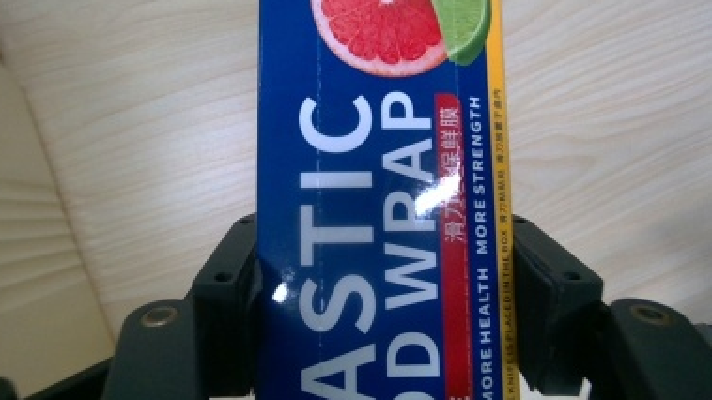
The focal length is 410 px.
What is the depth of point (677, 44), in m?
0.317
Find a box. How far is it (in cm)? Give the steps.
Pixel: (387, 361)
Edge pixels: (258, 214), (510, 214)
Apparent size = 510 − 258 = 252 px
True size ≈ 5.3 cm
Depth = focal length × true size ÷ apparent size = 410 × 5.3 ÷ 252 = 8.6 cm
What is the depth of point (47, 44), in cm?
23.1
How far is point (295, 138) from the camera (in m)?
0.086
